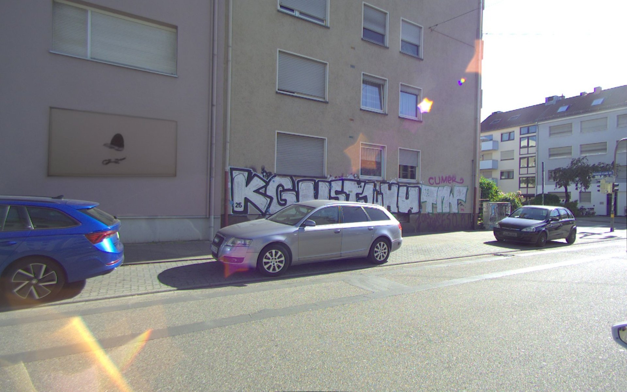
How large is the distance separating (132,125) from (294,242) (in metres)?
6.26

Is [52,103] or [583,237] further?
[583,237]

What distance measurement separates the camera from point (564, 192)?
124 ft

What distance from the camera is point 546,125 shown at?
43.3 m

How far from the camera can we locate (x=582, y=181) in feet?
108

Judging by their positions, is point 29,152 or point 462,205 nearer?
point 29,152

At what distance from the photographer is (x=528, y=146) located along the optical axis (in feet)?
149

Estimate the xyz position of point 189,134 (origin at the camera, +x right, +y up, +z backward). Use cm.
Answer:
(-380, 186, -969)

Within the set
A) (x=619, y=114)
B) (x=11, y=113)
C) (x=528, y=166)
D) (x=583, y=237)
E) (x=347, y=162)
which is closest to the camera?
(x=11, y=113)

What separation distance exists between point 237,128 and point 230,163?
1141 mm

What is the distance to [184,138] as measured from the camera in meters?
9.64

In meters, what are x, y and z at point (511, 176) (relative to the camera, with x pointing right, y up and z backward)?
(28.71, 3.08, -47.20)

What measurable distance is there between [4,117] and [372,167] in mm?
12642

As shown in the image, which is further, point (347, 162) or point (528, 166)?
point (528, 166)

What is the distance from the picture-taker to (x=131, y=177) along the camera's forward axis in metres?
8.94

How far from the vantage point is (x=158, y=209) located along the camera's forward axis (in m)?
9.32

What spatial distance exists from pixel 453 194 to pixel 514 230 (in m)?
4.46

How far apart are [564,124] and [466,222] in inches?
1431

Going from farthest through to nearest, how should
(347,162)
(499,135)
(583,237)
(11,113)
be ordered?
1. (499,135)
2. (583,237)
3. (347,162)
4. (11,113)

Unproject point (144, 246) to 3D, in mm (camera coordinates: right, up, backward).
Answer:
(-4466, -1212, -8359)

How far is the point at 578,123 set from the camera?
1588 inches

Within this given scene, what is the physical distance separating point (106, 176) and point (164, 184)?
1432mm

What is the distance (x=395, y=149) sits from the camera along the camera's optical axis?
554 inches
